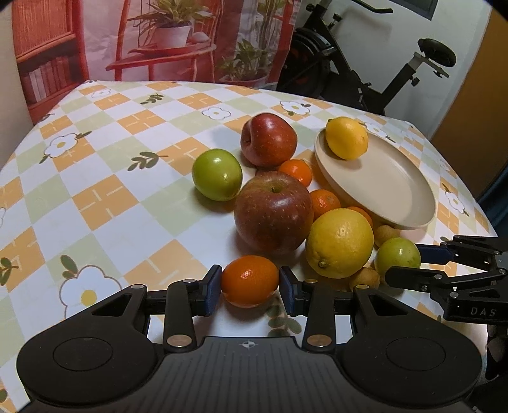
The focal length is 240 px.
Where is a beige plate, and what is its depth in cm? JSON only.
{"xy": [381, 181], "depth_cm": 29.8}
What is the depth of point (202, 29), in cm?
68.2
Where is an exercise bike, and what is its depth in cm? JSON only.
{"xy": [305, 75], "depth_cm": 118.7}
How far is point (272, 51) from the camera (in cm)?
101.2
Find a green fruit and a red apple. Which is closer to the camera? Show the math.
Green fruit: pixel (217, 175), depth ~ 20.0 cm
Red apple: pixel (274, 214), depth ~ 16.2 cm
Comparison: 16.2 < 20.0
Closer: red apple
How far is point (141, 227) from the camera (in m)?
0.195
